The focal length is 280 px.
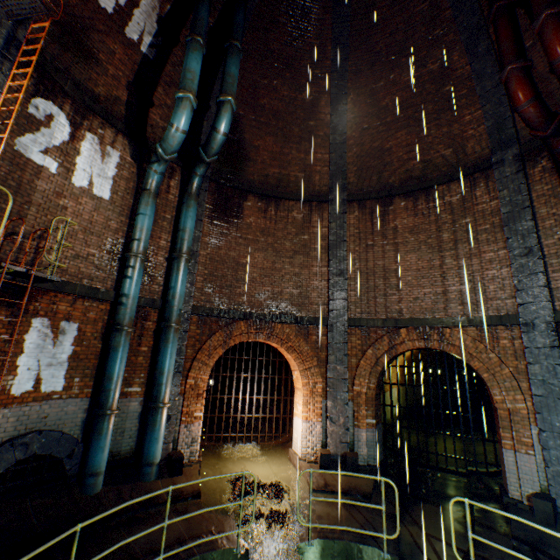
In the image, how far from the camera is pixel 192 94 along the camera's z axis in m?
7.47

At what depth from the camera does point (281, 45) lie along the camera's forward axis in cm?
1085

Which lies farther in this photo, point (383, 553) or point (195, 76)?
point (195, 76)

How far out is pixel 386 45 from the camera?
34.5 ft

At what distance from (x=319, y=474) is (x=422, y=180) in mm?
10472

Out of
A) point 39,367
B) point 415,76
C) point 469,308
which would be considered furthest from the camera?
point 415,76

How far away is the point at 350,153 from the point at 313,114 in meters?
2.26

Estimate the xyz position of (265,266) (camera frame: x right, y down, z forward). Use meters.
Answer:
(-0.54, -0.51, 10.55)

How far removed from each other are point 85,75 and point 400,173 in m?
10.5

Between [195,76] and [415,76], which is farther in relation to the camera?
[415,76]

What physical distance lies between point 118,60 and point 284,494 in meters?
13.2

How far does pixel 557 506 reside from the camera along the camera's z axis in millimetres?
6281

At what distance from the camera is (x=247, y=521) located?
6465 mm

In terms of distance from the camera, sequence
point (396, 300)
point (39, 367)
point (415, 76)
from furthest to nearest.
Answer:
1. point (415, 76)
2. point (396, 300)
3. point (39, 367)

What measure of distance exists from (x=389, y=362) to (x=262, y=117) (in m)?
10.7

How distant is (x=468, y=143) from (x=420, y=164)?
5.05ft

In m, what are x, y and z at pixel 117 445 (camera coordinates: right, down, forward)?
(-4.21, 4.30, 7.27)

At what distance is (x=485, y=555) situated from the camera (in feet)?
18.0

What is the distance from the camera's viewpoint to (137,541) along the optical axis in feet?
17.1

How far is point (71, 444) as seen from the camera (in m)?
6.41

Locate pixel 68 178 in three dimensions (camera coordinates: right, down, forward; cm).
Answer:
(-530, -254, 703)

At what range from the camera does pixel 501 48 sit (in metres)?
6.86
